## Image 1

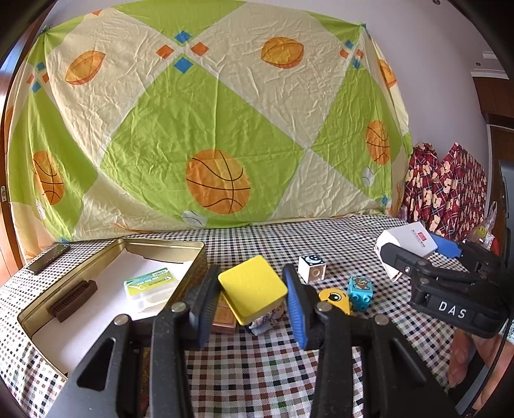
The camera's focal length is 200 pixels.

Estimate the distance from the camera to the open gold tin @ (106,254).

About 0.290 m.

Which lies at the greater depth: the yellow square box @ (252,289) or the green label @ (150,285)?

The green label.

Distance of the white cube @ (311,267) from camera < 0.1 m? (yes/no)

No.

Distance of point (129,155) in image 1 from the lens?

About 0.380 m.

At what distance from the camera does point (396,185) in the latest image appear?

About 0.616 m.

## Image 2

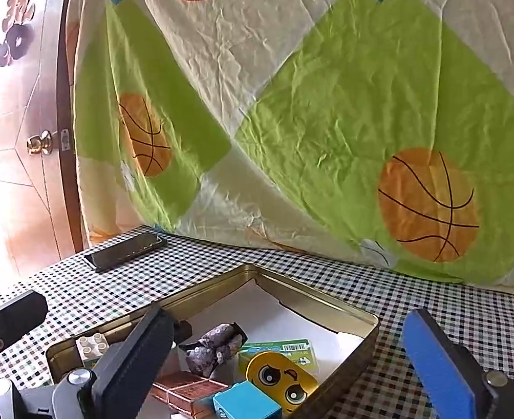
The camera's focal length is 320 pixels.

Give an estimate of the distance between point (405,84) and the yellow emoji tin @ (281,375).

About 0.367 m.

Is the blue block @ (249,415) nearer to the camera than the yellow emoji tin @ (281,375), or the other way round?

The blue block.

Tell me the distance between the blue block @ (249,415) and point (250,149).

About 0.398 m.

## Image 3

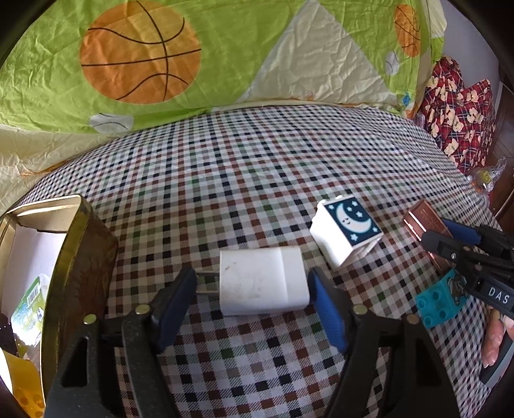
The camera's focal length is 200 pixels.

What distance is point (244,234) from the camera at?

About 0.142 m.

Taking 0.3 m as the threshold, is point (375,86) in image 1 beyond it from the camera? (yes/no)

Yes.

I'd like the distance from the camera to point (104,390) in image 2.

About 0.069 m.

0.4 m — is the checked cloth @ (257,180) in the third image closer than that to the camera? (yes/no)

Yes.

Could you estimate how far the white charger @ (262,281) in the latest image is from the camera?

About 0.098 m.

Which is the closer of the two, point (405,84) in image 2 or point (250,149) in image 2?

Point (405,84) in image 2.

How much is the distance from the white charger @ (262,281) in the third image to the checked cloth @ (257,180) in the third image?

About 0.104 m.

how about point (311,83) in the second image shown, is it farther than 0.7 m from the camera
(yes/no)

No.

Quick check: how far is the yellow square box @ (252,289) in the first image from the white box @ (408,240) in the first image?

About 0.154 m.

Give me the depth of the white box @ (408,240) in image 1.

About 0.141 m.

